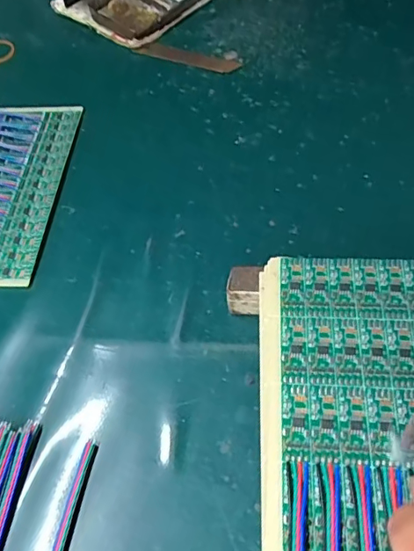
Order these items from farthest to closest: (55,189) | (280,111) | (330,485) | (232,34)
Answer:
(232,34) → (280,111) → (55,189) → (330,485)

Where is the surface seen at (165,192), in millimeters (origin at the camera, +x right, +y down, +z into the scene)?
(-30, -59, 348)

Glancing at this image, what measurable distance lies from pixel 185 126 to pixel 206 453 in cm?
24.2

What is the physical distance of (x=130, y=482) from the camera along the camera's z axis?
0.248m

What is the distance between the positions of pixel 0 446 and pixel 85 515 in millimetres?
55

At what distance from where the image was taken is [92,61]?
42.9 cm

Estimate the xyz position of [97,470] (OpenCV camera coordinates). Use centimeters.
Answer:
(-5.5, 9.7, 25.2)

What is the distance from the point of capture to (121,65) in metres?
0.424

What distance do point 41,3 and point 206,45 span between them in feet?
0.640

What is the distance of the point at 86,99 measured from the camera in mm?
399

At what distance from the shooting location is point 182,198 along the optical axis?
1.123 ft

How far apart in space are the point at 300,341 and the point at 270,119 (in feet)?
0.695

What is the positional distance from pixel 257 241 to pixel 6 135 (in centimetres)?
21.6

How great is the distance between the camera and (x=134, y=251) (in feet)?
1.050

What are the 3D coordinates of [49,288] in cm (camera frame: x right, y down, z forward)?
(-9.8, 0.8, 30.8)

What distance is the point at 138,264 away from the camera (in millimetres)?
315

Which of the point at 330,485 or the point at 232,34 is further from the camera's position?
the point at 232,34

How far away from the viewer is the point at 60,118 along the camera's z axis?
0.387 m

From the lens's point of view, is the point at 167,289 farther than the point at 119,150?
No

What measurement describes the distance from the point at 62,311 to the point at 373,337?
0.588 ft

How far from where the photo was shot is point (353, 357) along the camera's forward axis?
223mm

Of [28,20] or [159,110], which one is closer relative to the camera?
[159,110]

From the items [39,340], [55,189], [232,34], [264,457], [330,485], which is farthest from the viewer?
[232,34]
